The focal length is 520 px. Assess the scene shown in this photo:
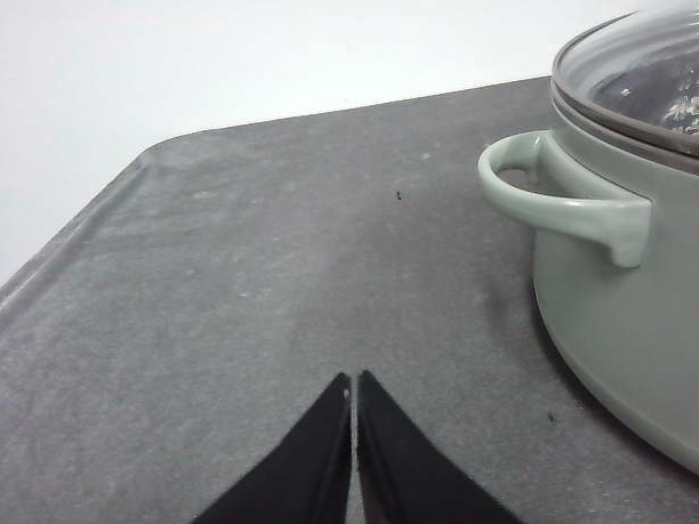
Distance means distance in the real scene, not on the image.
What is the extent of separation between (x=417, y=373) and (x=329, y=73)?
52.2 centimetres

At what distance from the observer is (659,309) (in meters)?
0.171

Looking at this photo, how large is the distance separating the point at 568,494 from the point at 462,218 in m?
0.246

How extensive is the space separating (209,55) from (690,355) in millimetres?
682

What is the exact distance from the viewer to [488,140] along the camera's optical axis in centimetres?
54.8

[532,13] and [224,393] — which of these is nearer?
[224,393]

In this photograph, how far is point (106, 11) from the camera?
680 mm

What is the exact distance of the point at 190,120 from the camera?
74.6cm

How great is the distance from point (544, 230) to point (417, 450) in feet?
0.364

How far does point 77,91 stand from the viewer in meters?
0.734

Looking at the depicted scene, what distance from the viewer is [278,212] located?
1.626 ft

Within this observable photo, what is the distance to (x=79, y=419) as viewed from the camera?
1.018 feet

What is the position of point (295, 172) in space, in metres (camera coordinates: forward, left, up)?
(0.573, 0.060, 0.098)

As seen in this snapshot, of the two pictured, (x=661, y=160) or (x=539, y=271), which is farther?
(x=539, y=271)

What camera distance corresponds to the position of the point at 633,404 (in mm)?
201

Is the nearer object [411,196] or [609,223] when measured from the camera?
[609,223]

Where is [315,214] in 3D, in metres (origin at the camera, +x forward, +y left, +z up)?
(0.479, 0.031, 0.044)

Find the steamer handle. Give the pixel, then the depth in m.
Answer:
[551, 200], 0.170 m
